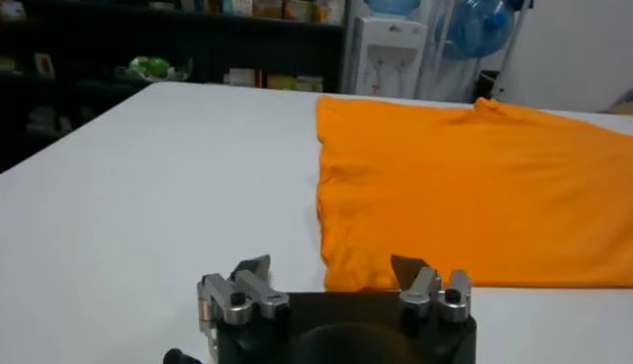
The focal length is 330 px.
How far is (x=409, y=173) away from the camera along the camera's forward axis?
0.37 meters

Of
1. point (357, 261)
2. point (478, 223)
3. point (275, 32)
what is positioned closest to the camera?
point (357, 261)

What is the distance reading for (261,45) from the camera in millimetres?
1794

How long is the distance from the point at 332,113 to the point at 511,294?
0.38 meters

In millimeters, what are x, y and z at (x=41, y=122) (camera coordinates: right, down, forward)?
(-1622, -366, 1872)

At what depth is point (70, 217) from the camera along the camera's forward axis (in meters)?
0.27

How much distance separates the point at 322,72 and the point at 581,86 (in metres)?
1.57

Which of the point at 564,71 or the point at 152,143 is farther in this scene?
the point at 564,71

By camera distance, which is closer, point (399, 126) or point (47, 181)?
point (47, 181)

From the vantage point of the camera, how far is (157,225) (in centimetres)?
26.6

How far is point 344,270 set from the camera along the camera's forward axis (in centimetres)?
22.9

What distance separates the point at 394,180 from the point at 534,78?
6.827 feet

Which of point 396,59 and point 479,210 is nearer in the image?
point 479,210

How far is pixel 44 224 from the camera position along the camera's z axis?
0.836ft

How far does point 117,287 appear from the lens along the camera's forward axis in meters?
0.21

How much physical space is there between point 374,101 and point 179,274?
1.541 feet

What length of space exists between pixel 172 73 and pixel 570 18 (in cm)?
214.9

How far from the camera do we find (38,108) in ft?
6.10

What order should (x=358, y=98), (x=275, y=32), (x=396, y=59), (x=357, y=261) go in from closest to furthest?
(x=357, y=261), (x=358, y=98), (x=396, y=59), (x=275, y=32)

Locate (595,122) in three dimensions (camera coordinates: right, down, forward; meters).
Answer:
(0.534, -0.121, 0.621)

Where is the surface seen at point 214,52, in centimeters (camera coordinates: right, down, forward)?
(-58.9, -73.8, 180.9)

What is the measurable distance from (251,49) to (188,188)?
169.1 centimetres

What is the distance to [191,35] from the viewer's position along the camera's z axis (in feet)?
5.78
